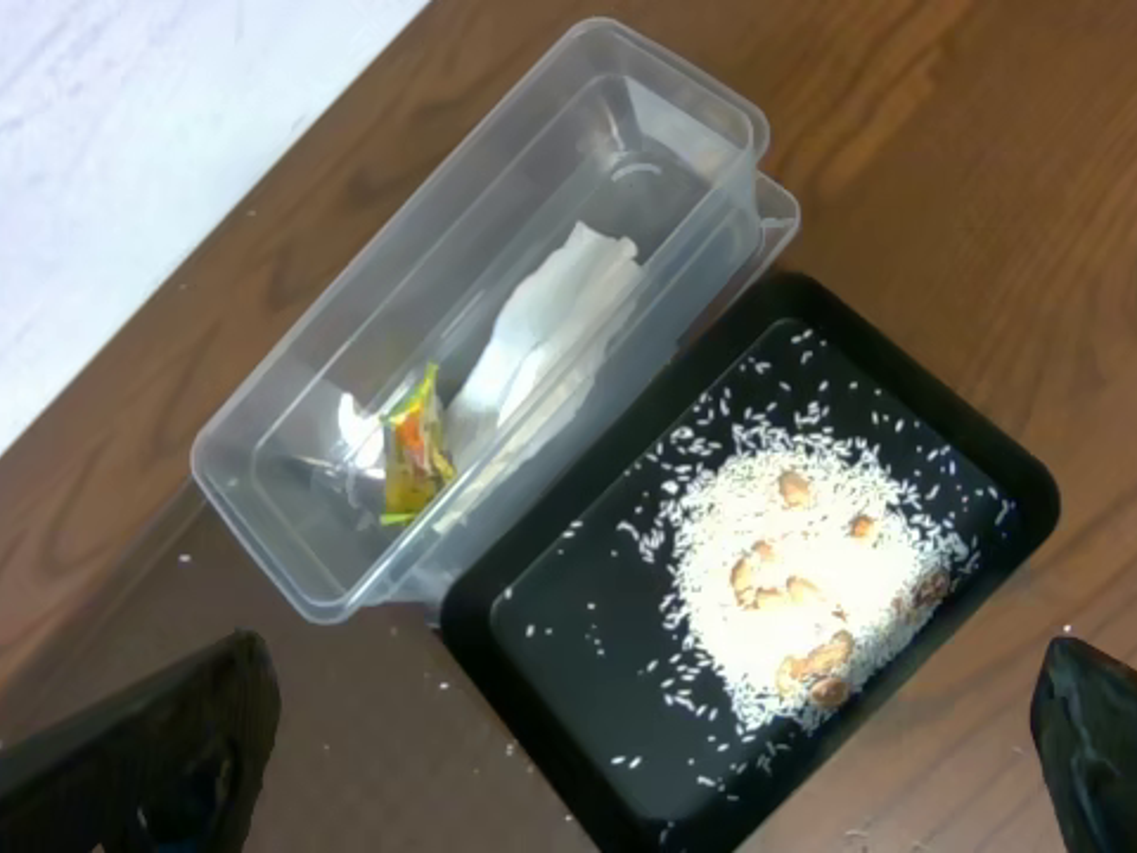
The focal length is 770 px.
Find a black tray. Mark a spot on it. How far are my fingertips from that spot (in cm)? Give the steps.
Where the fingertips would meet: pixel (642, 705), depth ≈ 9.5 cm
Black tray: pixel (564, 579), depth ≈ 42.8 cm
Ahead = object depth − fingertip depth = 42.8 − 9.5 = 33.3 cm
Right of the fingertips ≈ -4.4 cm
Down from the fingertips ≈ 5.2 cm
Total distance = √(ahead² + right² + down²) = √(33.3² + (-4.4)² + 5.2²) = 34.0 cm
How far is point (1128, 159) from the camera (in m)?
0.416
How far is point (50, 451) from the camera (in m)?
0.549
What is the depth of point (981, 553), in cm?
37.8
